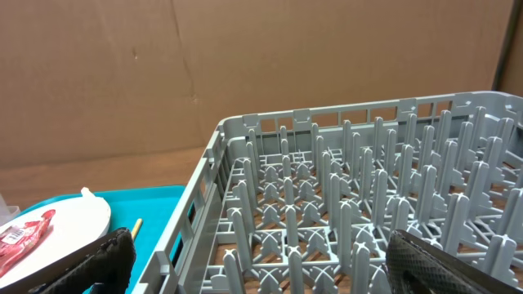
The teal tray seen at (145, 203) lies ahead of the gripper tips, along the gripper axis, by 29.4 centimetres.
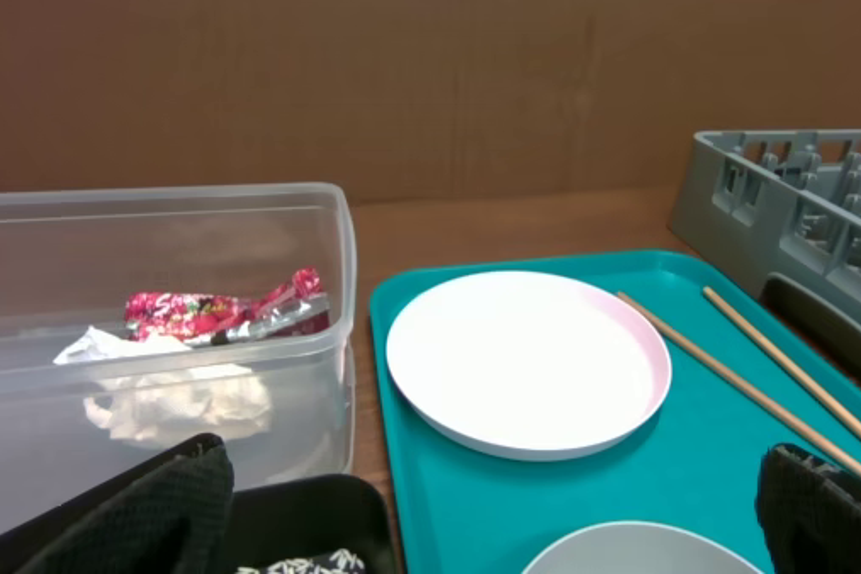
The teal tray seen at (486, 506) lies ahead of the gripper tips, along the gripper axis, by 12.9 centimetres.
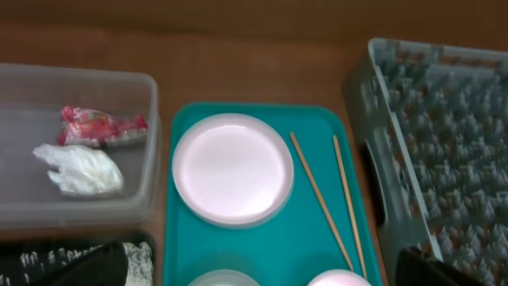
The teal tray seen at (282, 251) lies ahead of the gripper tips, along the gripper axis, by 24.0 centimetres.
